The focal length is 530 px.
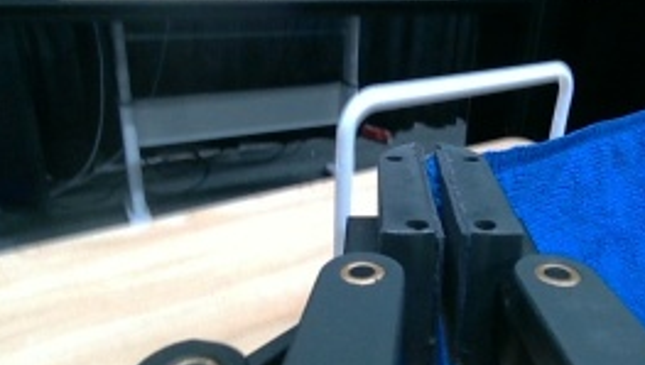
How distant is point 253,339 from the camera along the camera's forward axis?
0.371 m

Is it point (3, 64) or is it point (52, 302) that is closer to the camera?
point (52, 302)

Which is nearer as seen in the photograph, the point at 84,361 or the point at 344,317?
the point at 344,317

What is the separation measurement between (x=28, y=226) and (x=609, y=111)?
1.764 metres

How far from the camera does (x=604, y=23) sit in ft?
4.605

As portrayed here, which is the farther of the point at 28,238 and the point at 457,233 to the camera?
the point at 28,238

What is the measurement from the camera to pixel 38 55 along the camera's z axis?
5.854 ft

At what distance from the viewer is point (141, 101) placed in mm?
1658

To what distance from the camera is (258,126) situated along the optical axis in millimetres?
1853

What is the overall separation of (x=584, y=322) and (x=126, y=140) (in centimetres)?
167.7

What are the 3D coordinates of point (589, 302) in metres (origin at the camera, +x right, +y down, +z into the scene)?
(0.033, 0.015, 0.063)

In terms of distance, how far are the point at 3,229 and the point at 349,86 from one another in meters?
1.166

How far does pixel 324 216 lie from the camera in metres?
0.519

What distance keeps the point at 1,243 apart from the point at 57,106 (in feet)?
1.621

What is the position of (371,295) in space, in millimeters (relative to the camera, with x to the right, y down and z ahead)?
(6, 14, 67)

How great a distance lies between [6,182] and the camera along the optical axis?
5.032 feet

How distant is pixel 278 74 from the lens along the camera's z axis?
2210 millimetres

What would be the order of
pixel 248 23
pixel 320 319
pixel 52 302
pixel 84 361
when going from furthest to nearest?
pixel 248 23
pixel 52 302
pixel 84 361
pixel 320 319

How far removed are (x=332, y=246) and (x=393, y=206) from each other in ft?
1.275

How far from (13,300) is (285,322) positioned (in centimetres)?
19.7

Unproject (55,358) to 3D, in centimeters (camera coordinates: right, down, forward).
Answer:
(-16.6, 11.0, 35.6)

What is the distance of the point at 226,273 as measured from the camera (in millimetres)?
439

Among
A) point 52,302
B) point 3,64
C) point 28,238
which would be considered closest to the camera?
point 52,302
